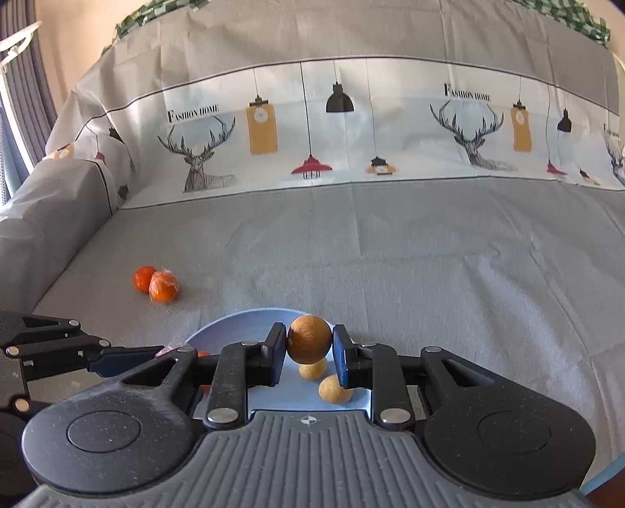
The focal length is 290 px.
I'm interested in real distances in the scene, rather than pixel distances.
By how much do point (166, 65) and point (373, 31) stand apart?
462 mm

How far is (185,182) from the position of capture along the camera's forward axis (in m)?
0.590

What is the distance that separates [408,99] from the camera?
52.6 cm

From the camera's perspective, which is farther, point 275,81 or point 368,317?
point 275,81

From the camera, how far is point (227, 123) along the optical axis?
0.574 m

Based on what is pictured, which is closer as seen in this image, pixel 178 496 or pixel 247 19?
pixel 178 496

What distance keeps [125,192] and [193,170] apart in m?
0.187

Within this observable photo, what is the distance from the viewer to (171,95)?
534 millimetres

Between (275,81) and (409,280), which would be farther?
(275,81)

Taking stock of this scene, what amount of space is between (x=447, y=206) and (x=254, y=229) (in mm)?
313

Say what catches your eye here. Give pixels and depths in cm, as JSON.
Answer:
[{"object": "tan ball", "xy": [309, 339], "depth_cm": 12.8}]

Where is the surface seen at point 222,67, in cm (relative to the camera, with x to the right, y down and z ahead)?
(-18.8, -41.8, 50.8)

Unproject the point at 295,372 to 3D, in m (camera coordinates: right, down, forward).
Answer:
(-0.013, 0.104, 0.260)

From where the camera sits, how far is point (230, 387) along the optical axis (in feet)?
0.226

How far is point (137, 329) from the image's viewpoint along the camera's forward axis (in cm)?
31.7

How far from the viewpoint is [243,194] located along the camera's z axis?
53.3 centimetres

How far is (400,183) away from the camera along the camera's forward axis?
1.647 ft

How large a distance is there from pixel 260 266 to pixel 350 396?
21.7 cm
